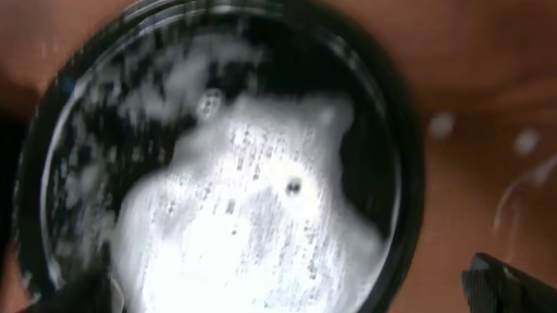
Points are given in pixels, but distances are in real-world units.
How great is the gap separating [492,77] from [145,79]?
0.998ft

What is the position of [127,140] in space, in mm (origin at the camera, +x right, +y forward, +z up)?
(-142, 333, 15)

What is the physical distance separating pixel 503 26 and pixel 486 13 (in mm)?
17

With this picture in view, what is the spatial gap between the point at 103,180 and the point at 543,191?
0.36 m

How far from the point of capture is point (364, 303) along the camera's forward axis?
254 mm

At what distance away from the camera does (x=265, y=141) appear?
302mm

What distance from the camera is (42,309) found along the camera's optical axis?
0.231ft

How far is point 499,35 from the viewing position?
0.28 metres

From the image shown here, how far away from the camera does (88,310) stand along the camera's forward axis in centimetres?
8.2

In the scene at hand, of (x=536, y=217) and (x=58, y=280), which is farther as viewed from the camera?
(x=58, y=280)

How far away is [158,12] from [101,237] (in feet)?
0.72

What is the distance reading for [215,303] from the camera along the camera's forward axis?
0.28 metres

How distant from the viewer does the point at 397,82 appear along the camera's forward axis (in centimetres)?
27.6

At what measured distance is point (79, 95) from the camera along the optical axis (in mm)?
351

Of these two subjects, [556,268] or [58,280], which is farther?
[58,280]

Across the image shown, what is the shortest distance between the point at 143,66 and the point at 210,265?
200mm

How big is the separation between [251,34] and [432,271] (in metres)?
0.25

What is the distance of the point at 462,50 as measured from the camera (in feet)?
0.93

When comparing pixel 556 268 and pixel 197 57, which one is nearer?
pixel 556 268

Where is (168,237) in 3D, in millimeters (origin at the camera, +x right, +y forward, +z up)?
(-95, 304, -70)

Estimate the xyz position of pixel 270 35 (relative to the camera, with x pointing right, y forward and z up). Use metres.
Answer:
(-0.007, 0.321, 0.110)
